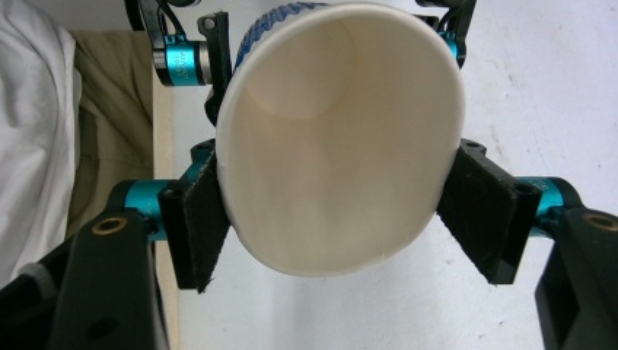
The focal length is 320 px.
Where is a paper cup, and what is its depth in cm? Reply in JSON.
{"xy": [341, 113], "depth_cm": 15.9}
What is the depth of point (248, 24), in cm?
26.4
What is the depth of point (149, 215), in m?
0.079
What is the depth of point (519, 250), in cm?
7.8
